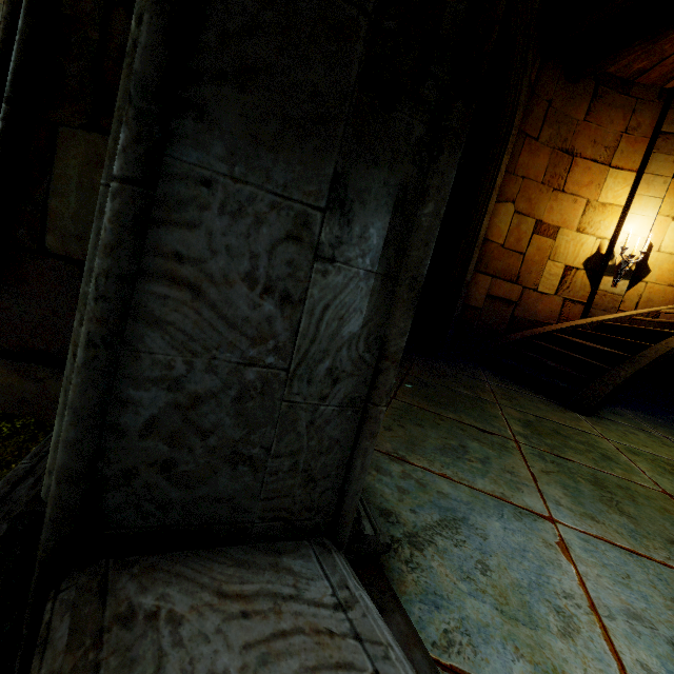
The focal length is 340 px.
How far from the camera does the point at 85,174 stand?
143 centimetres

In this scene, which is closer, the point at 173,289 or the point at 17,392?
the point at 173,289

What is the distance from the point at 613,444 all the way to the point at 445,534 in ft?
10.2

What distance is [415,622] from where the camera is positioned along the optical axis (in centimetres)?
111

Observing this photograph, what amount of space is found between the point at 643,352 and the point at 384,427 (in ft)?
14.7

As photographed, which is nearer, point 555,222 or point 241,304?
point 241,304

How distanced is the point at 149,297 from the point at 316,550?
811 mm

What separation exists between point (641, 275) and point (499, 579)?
7792mm

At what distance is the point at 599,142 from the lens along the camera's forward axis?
6391 millimetres

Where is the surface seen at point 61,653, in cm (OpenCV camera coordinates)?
(-50, 57, 61)

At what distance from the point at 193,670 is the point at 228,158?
975 mm

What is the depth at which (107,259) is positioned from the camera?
0.61m

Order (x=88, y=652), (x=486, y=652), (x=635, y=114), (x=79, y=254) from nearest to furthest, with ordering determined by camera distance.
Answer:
(x=88, y=652) → (x=486, y=652) → (x=79, y=254) → (x=635, y=114)

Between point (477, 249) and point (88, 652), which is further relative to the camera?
point (477, 249)

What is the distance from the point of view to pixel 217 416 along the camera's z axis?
0.80 m

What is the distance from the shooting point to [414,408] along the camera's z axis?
10.3ft

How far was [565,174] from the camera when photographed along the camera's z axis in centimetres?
645

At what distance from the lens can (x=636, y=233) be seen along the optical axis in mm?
6453

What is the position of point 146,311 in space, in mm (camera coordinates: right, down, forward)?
(-385, -52, 683)

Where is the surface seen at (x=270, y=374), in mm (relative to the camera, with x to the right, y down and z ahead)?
(-162, 90, 815)

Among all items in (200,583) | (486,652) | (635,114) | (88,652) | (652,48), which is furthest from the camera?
(635,114)

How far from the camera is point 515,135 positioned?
573 cm

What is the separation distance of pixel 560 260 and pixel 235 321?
7.85 m
